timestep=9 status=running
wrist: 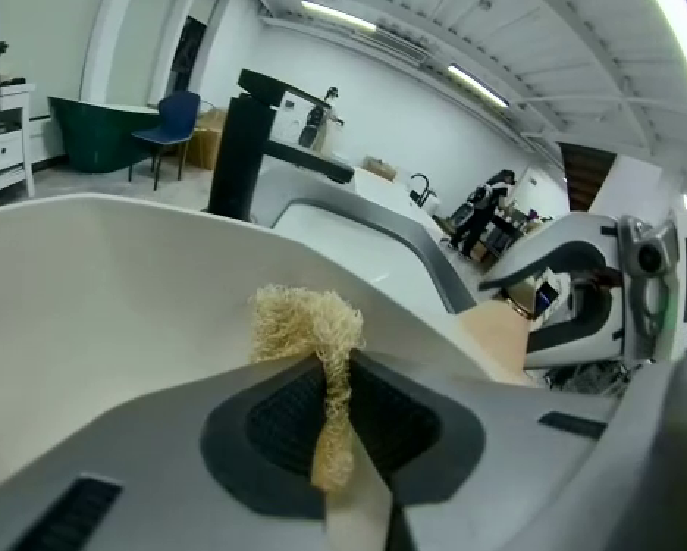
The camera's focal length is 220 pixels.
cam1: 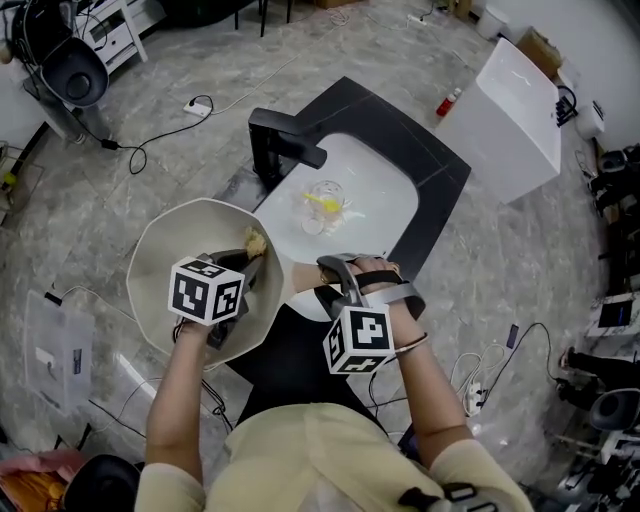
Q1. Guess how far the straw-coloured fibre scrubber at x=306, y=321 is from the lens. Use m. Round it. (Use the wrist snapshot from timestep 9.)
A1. 0.1 metres, roughly.

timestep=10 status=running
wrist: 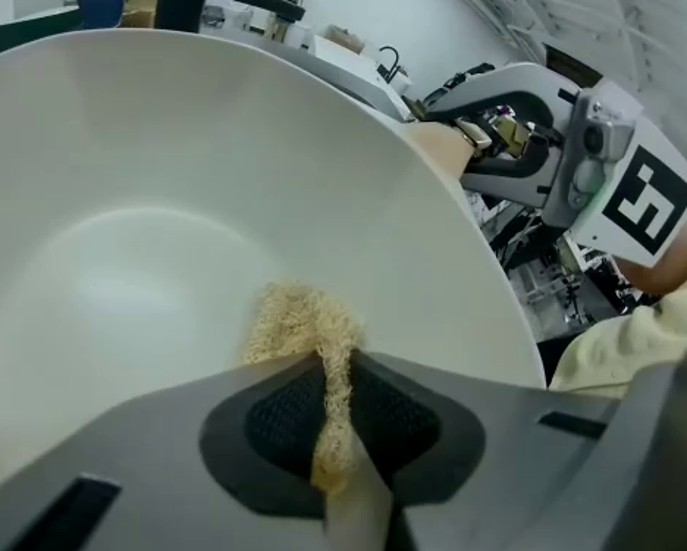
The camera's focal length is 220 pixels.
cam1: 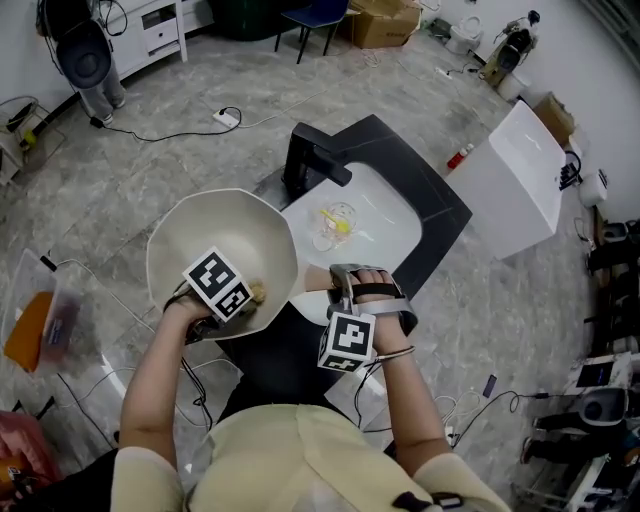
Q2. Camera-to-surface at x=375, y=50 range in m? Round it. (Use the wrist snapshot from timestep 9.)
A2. The surface at x=375, y=50 sits about 2.6 metres away.

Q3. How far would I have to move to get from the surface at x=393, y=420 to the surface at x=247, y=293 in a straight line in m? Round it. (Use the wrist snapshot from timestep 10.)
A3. I get 0.1 metres.

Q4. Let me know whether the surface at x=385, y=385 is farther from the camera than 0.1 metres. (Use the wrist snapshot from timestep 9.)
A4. Nope

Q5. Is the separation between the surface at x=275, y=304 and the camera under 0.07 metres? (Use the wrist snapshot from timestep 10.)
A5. Nope

